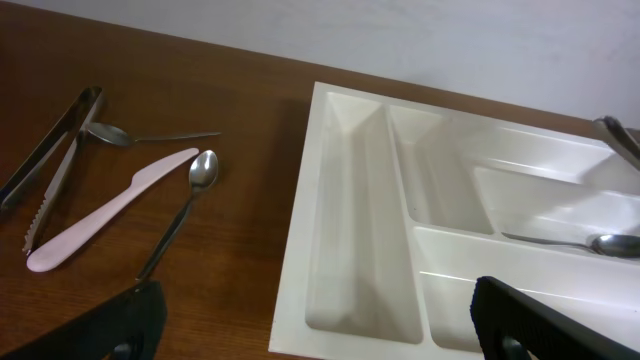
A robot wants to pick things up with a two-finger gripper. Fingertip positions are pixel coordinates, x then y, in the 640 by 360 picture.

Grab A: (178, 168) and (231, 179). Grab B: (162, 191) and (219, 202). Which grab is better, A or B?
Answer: A

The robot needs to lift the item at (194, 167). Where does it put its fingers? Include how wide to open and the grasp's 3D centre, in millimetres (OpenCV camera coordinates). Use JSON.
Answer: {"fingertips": [[185, 166], [222, 183]], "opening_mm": 43, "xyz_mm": [-115, -6, 317]}

